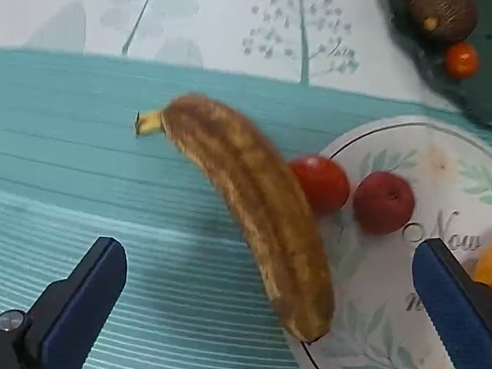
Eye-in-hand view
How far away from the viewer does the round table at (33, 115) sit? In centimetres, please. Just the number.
21.8
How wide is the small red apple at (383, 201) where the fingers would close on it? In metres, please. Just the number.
0.035
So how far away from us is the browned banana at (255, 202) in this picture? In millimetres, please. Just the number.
165
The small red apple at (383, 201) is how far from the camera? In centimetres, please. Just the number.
19.0
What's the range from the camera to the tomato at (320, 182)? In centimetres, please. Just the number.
19.1
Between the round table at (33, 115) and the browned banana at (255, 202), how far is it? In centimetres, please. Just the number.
16.3
